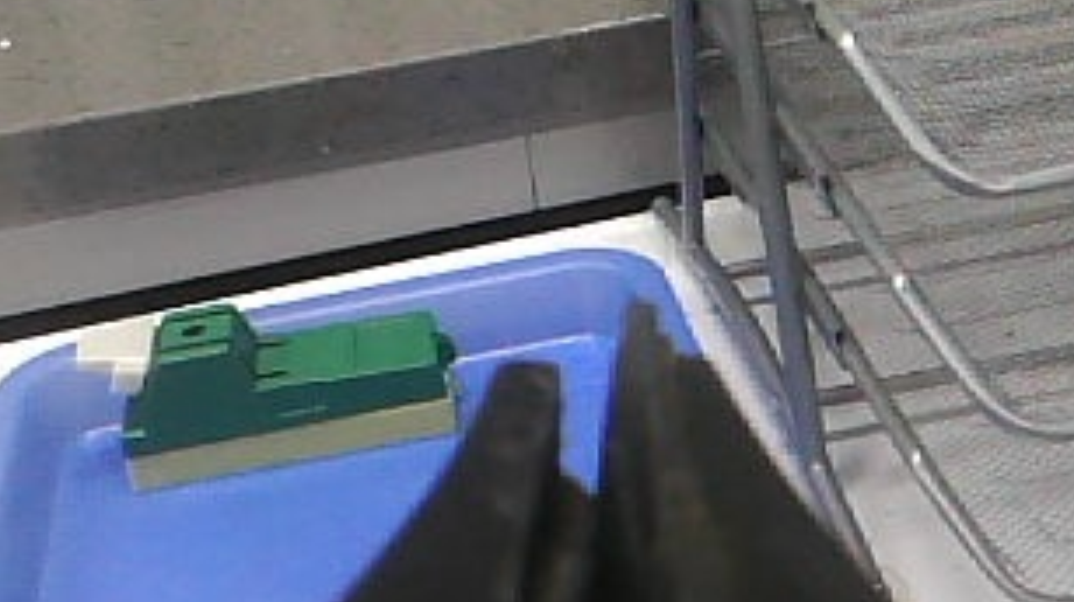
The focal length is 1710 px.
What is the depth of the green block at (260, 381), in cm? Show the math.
Real size: about 11.6 cm
Edges: (126, 407), (449, 345)
Apparent size = sqrt((449 - 126)^2 + (407 - 345)^2) = 329 px
Depth = focal length * real size / apparent size = 1710 * 11.6 / 329 = 60.3 cm
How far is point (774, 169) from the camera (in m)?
0.55
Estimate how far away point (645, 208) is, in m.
0.79
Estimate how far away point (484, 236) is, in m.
0.78
